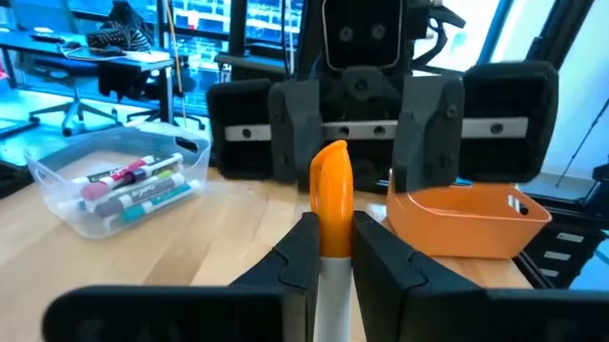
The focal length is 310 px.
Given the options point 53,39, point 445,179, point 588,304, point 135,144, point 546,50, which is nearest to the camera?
point 588,304

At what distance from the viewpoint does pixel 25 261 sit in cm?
32.0

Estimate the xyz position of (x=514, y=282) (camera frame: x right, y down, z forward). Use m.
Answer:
(0.274, 0.144, 0.404)

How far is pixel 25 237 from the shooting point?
13.80 inches

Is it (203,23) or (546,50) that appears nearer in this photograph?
(546,50)

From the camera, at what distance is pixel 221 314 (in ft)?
0.12

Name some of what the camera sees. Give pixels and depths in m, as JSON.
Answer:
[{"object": "orange cap", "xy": [331, 194], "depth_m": 0.101}]

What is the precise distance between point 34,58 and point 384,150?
117.87 inches

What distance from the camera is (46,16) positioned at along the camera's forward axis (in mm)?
2339

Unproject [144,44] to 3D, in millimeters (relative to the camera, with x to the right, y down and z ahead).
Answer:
(-1010, -805, 1889)

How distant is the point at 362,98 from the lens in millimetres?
179

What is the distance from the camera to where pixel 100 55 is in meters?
1.64

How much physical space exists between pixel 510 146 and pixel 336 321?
139 mm

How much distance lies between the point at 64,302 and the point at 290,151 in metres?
0.14

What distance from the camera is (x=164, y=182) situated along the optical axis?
1.408 ft

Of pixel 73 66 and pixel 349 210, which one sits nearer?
pixel 349 210

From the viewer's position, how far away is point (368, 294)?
83 mm

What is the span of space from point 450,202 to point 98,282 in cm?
51.6
